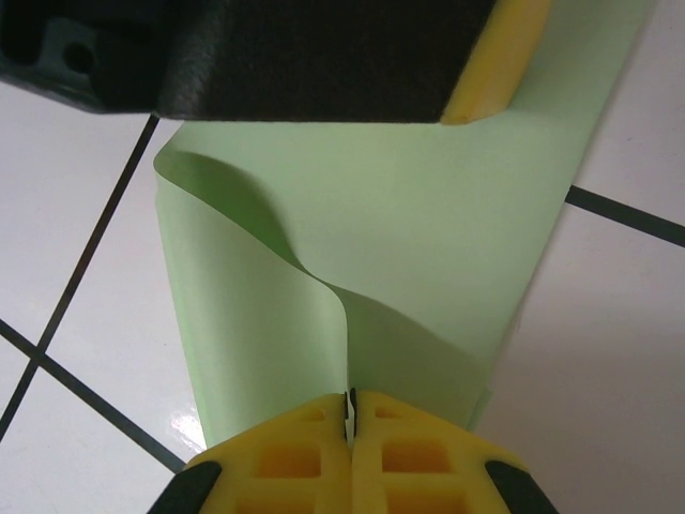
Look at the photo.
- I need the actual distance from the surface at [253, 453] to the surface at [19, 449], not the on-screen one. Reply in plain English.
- The real-world distance between the surface at [253, 453] and the surface at [19, 449] is approximately 3.9 inches.
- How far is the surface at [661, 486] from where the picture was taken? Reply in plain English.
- The depth at the surface at [661, 486] is 3.1 inches.
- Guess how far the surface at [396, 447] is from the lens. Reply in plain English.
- The surface at [396, 447] appears at a camera distance of 2.8 inches.
